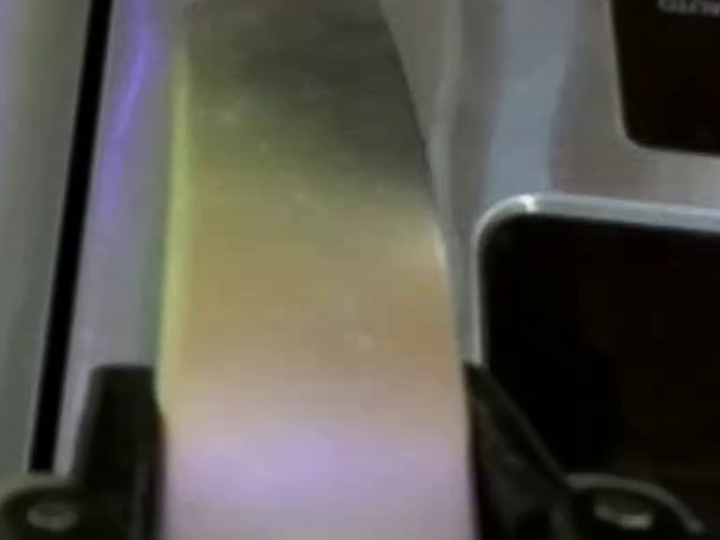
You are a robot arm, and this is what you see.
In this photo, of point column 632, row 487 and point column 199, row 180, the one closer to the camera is point column 632, row 487.
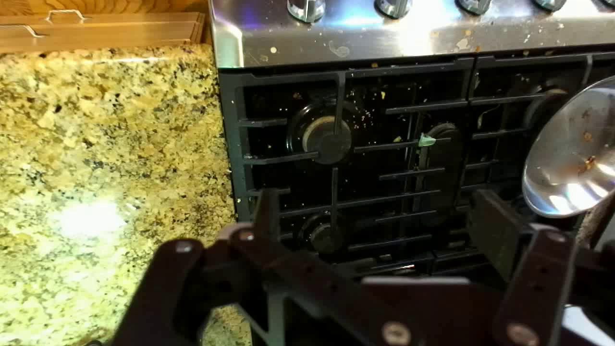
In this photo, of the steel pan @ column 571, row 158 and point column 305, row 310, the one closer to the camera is point column 305, row 310.
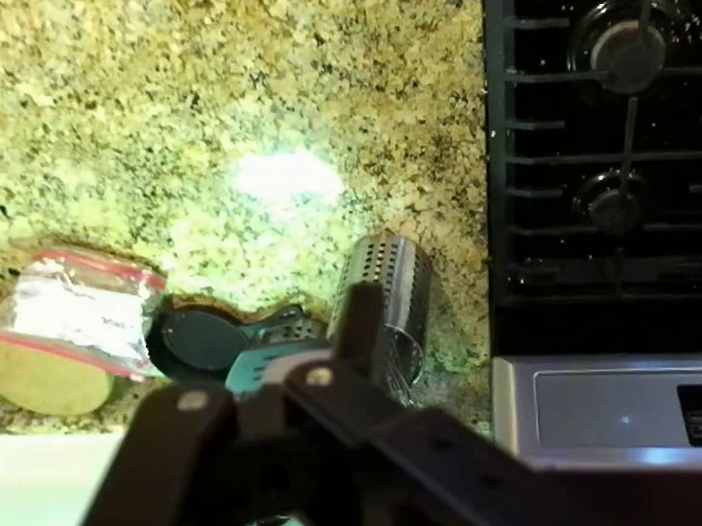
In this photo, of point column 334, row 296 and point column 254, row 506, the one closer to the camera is point column 254, row 506.
